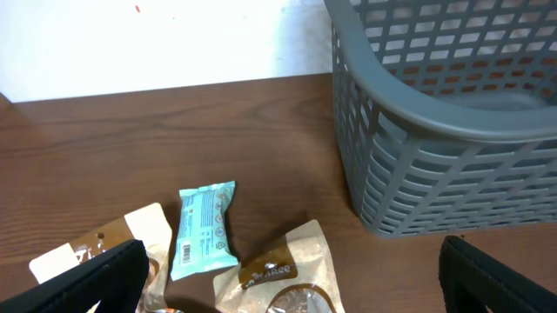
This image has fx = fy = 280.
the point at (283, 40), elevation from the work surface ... 85 mm
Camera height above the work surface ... 383 mm
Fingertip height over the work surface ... 287 mm
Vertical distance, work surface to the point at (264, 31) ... 106 mm
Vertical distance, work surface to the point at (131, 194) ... 0 mm
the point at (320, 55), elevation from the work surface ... 44 mm
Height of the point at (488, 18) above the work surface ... 172 mm
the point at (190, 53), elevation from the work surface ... 77 mm
